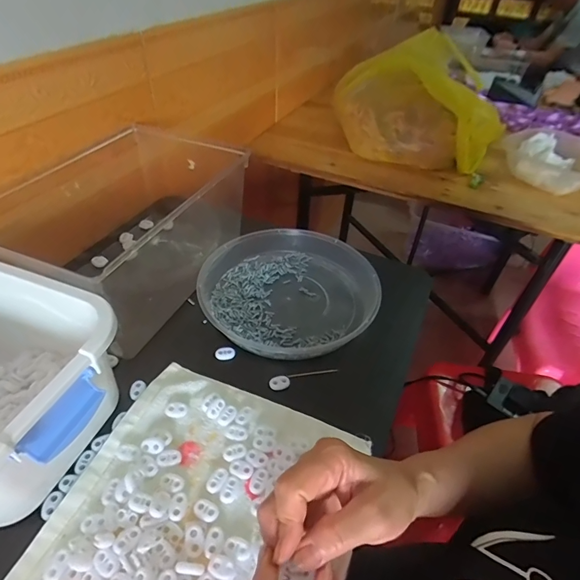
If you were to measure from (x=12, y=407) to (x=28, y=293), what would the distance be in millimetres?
117

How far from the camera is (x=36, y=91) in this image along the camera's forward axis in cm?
46.5

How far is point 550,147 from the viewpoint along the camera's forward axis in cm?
84.0

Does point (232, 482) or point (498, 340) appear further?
point (498, 340)

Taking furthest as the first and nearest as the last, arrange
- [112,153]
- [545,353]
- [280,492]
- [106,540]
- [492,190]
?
[545,353] → [492,190] → [112,153] → [106,540] → [280,492]

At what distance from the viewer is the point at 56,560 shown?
0.30 meters

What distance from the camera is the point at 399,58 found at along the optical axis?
2.721 feet

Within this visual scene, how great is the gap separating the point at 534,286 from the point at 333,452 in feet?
3.32

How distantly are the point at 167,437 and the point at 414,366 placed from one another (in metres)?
1.17

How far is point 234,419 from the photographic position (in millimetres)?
394

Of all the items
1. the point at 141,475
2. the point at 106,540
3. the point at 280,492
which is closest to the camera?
the point at 280,492

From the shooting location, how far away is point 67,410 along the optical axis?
1.026 ft

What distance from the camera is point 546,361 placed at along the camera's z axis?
3.866ft

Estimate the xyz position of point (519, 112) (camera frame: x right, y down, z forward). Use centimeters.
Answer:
(71.4, -55.1, 120.9)

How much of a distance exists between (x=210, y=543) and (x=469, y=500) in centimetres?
22.0

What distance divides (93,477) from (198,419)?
10.3 centimetres

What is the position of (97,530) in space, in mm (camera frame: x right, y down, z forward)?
(-156, 195, 315)

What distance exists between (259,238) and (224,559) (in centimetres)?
40.9

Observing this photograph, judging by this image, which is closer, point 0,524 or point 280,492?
point 280,492

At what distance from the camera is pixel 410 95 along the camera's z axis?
2.811 ft

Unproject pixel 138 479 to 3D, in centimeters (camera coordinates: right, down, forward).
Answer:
(-13.4, 16.8, 34.4)

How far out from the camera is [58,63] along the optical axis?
476 mm

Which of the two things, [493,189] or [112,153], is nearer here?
[112,153]
